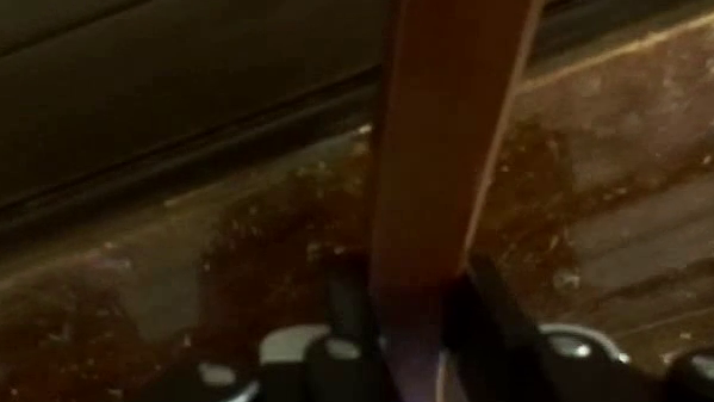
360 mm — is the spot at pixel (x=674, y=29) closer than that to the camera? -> yes
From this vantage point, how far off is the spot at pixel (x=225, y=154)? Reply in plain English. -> The camera sees the spot at pixel (x=225, y=154) at a depth of 193 mm.
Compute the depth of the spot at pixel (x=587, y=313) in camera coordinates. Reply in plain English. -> Along the camera's viewing axis, the spot at pixel (x=587, y=313) is 238 mm out.
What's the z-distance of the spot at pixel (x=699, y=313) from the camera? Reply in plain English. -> The spot at pixel (x=699, y=313) appears at a camera distance of 251 mm.
